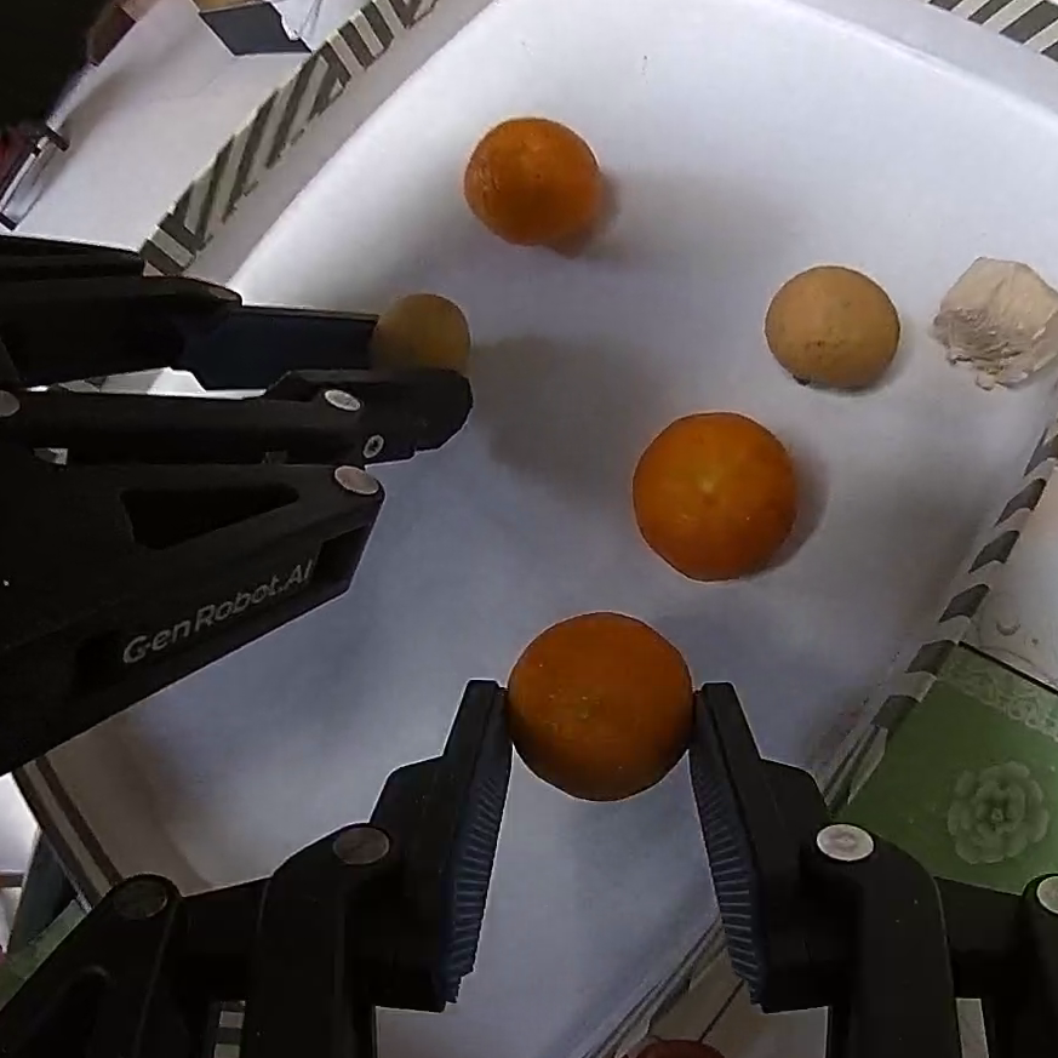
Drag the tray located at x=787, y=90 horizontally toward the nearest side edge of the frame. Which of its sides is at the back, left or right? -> left
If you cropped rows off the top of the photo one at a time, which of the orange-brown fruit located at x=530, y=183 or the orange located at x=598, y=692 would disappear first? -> the orange-brown fruit
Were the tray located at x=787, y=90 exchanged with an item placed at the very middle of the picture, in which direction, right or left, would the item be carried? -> right
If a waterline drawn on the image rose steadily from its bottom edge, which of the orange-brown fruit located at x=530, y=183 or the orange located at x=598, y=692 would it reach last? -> the orange-brown fruit
